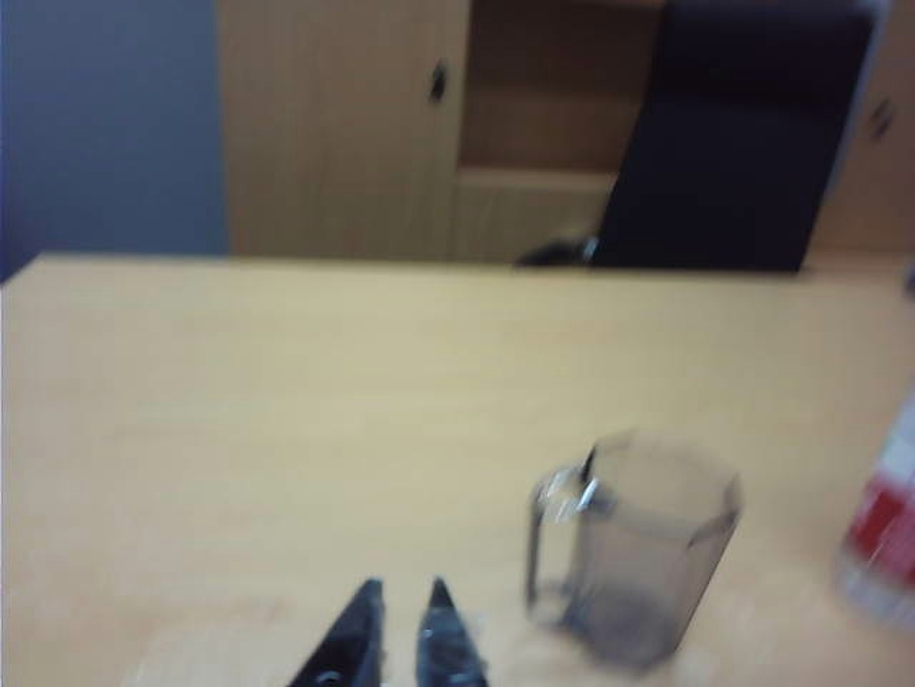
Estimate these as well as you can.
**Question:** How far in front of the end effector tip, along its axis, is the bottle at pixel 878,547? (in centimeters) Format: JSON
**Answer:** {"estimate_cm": 23.2}

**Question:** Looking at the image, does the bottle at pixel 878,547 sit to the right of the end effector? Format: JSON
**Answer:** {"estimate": true}

